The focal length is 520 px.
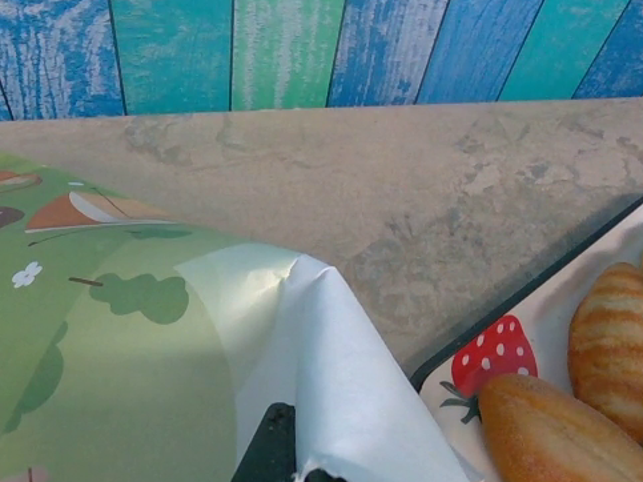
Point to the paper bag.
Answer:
[65, 356]

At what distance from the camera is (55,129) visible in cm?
42.0

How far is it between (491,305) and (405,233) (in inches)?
3.27

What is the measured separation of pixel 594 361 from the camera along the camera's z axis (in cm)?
32.8

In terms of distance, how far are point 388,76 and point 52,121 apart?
307 millimetres

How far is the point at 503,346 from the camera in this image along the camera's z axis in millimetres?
353

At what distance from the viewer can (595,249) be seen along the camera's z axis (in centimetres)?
41.2

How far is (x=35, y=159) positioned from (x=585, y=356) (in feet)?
1.376

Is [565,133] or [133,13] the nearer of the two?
[133,13]

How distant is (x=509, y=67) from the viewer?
0.537 meters

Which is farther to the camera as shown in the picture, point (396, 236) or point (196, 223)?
point (396, 236)

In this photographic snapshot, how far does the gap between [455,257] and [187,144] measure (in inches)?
9.33

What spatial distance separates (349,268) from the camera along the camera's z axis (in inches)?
14.94

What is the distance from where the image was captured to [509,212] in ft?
1.457

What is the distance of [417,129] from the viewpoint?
495mm

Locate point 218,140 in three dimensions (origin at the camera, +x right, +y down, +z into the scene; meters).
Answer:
(-0.088, -0.086, 0.443)

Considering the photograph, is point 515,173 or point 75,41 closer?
point 75,41

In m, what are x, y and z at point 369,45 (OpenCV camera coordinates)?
(0.043, -0.177, 0.477)
